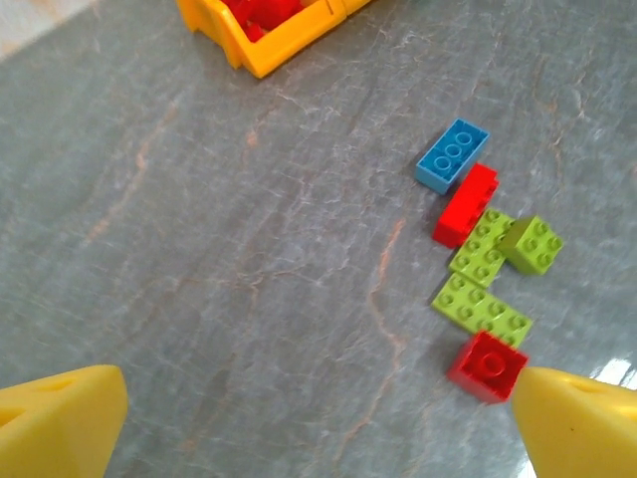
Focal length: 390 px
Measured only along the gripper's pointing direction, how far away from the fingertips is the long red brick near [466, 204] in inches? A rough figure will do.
8 in
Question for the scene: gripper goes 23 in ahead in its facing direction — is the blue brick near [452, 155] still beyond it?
No
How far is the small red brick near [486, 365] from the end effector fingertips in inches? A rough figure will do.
7 in
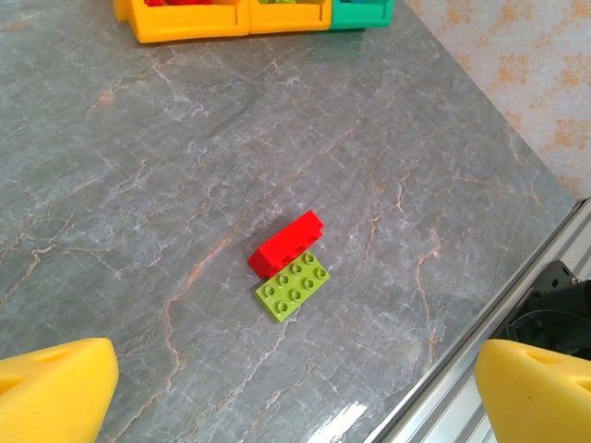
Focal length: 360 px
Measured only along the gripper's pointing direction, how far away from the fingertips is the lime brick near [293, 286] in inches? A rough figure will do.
7 in
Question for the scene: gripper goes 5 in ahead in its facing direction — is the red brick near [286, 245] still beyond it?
Yes
